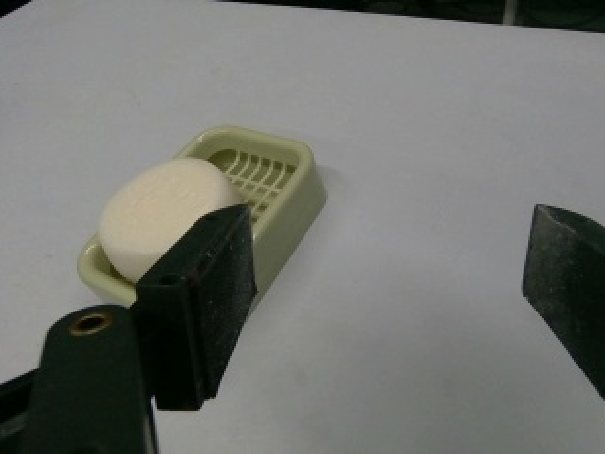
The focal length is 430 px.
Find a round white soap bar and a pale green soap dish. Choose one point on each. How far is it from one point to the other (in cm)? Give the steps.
Round white soap bar: at (183, 189), depth ≈ 20.2 cm
Pale green soap dish: at (264, 162), depth ≈ 26.1 cm
Offset in the image plane ≈ 3.3 cm
Depth offset = 26.1 - 20.2 = 5.9 cm
Distance = √(offset in the image plane² + depth offset²) = √(3.3² + 5.9²) = 6.8 cm
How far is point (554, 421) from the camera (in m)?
0.167
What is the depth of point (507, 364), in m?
0.183
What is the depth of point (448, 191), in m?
0.249
